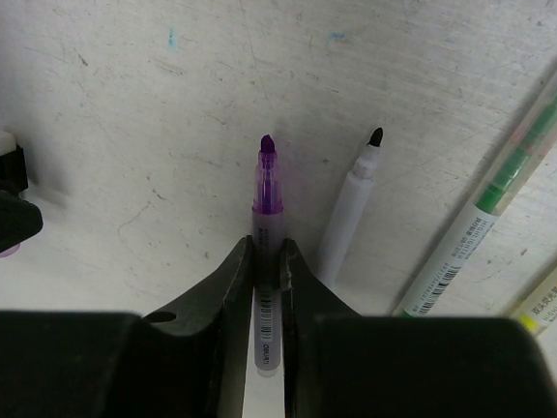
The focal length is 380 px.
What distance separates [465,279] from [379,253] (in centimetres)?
3.1

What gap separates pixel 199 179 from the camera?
15.0cm

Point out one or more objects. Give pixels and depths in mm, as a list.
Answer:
- uncapped pen (268, 193): 126 mm

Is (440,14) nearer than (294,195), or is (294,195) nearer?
(440,14)

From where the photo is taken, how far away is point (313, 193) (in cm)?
13.6

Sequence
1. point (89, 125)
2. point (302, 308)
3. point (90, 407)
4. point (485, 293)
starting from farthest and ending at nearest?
point (89, 125) → point (485, 293) → point (302, 308) → point (90, 407)

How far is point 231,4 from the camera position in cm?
11.4

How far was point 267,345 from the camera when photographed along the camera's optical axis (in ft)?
0.506

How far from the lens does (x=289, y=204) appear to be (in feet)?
0.465

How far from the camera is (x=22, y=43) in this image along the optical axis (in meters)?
0.145

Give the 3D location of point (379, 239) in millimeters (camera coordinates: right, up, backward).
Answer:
(37, -11, -136)

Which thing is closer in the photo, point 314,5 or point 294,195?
point 314,5

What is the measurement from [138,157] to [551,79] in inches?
5.55

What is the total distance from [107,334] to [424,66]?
0.341 feet

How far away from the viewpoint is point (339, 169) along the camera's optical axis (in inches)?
5.05

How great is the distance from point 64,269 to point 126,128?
10.7cm

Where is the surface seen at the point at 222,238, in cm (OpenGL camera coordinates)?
(-2.3, -1.2, -16.1)

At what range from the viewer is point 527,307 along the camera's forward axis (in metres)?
0.125
